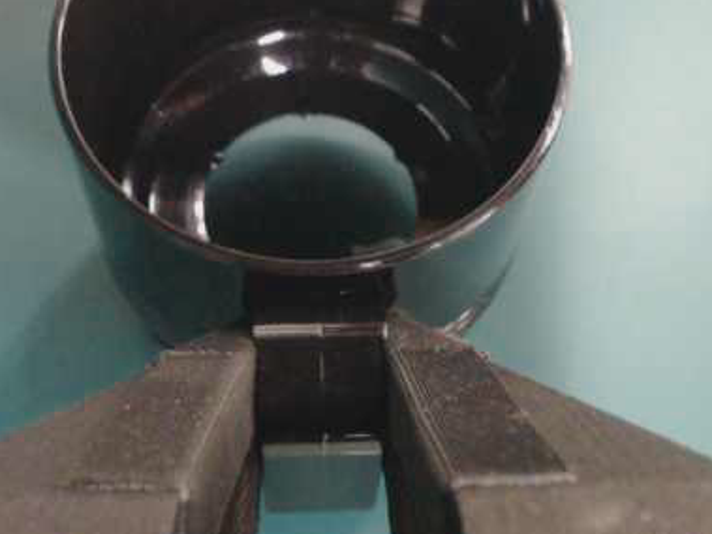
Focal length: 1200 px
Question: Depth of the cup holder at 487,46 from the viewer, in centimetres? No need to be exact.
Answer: 19

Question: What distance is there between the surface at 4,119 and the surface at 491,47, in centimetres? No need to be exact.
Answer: 10

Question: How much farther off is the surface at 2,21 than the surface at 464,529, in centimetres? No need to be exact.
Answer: 15

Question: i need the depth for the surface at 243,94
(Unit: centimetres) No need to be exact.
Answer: 20

